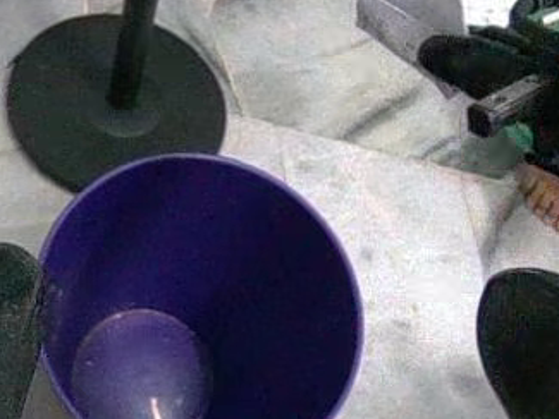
* **point (540, 26) distance from lens:** 235 millimeters
* **point (227, 354) z distance from camera:** 778 millimeters
* **nearer to lens (point (339, 249) / point (518, 255)):** point (339, 249)
